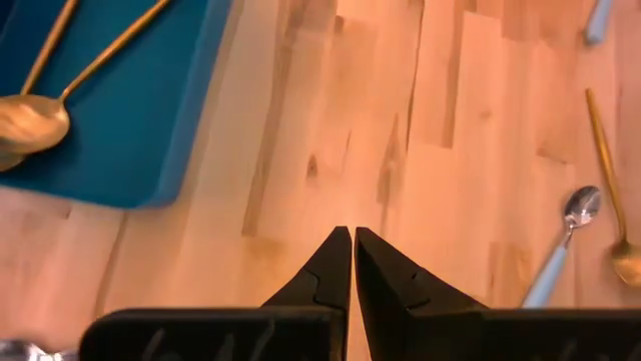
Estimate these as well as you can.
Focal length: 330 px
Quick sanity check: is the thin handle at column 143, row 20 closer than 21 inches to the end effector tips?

Yes

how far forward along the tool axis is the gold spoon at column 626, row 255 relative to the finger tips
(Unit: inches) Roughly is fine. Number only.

6

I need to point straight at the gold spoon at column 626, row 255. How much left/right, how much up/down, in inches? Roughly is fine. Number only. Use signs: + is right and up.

11, -4

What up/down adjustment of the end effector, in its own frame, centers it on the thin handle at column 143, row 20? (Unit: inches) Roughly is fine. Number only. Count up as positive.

4

